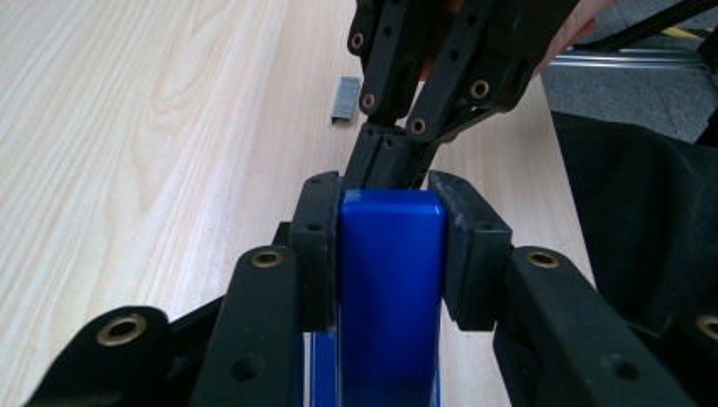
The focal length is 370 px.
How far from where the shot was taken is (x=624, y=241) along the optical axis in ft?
0.776

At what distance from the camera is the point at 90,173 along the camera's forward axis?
0.222 m

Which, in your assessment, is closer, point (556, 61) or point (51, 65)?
point (51, 65)

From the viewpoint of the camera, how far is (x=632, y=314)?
22.1 centimetres

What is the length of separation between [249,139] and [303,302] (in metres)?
0.177

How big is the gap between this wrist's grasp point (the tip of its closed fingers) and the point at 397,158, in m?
0.023

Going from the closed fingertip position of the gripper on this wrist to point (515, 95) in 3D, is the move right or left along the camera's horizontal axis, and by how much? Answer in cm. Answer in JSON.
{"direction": "right", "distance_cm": 3.7}

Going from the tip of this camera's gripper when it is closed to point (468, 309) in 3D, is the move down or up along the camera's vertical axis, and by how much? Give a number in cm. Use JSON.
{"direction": "down", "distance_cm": 2.0}

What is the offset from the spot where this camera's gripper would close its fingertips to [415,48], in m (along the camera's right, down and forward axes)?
(0.010, -0.056, 0.015)

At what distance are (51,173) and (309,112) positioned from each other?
0.530ft

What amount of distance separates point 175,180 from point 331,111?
104 millimetres

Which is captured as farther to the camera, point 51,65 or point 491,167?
point 51,65

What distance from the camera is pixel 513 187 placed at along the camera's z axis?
8.17 inches

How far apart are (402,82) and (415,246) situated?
0.078 metres

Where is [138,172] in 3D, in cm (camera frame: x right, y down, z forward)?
(-13.4, -1.9, 22.1)

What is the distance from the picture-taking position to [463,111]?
0.117 meters

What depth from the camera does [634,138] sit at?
264mm

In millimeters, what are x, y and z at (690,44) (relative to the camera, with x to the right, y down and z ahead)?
(985, -472, 1088)

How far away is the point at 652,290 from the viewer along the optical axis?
0.716 ft

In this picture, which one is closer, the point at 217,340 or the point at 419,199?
the point at 217,340

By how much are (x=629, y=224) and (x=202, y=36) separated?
33.2 centimetres

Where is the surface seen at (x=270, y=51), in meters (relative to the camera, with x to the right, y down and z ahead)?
(-0.066, -0.112, 0.270)

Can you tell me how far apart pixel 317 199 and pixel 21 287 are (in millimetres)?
201

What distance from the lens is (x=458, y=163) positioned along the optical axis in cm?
21.7

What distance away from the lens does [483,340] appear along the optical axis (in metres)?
0.169

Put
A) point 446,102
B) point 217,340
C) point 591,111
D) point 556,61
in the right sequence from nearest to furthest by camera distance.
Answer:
point 217,340, point 446,102, point 591,111, point 556,61

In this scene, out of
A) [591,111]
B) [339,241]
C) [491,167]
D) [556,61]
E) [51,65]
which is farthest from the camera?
[556,61]
